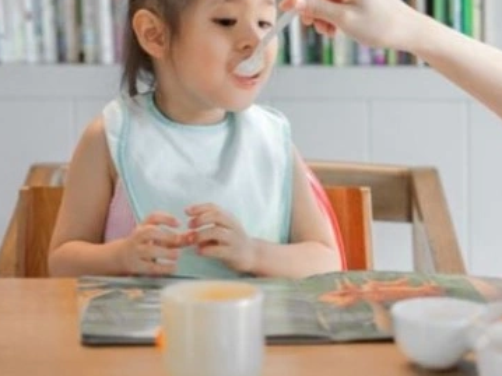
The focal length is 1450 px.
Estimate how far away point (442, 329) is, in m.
1.236
